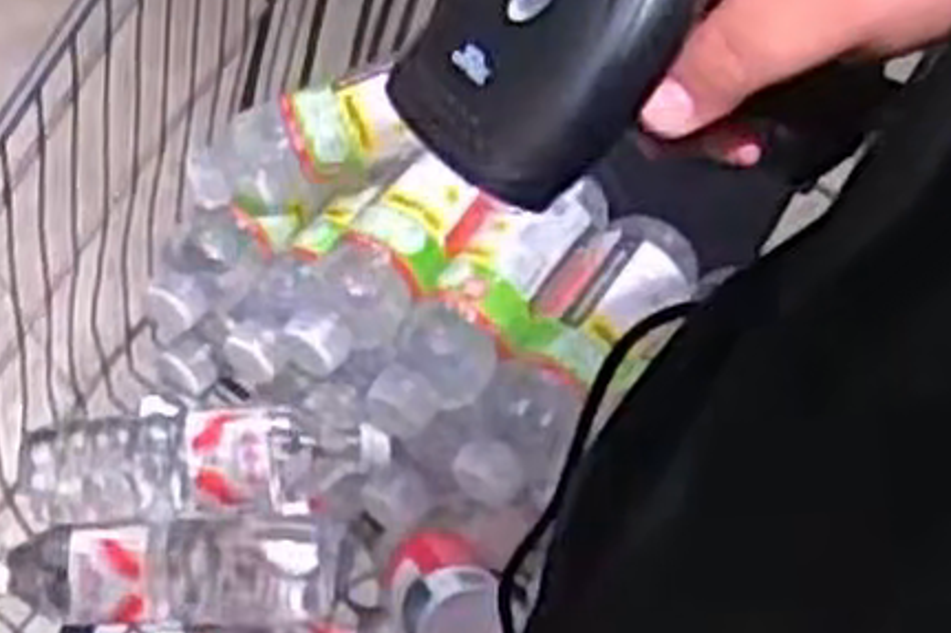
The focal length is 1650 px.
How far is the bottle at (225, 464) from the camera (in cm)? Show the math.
Edges: (16, 473), (392, 452)
True size ~ 23.3 cm
Size in the image = sqrt((392 - 16)**2 + (473 - 452)**2) = 377 px
Depth = focal length * true size / size in the image = 1650 * 23.3 / 377 = 102.0 cm
